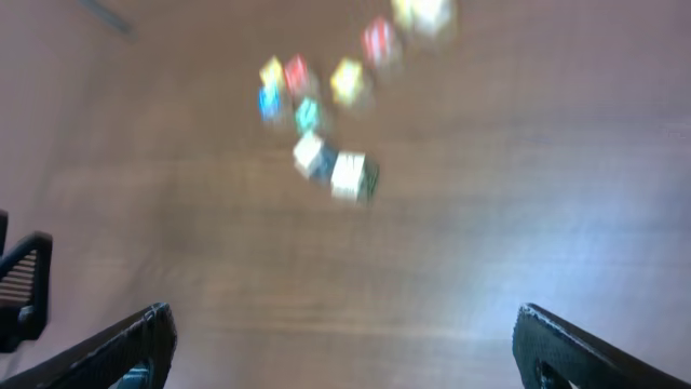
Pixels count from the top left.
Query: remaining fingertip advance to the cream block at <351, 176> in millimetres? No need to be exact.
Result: 227
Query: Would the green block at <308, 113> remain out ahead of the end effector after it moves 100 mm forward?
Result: yes
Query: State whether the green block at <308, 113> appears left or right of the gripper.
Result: left
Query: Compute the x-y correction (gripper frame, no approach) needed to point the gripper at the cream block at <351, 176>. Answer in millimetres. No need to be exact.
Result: right 7 and down 49
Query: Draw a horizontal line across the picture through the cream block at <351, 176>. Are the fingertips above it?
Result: no
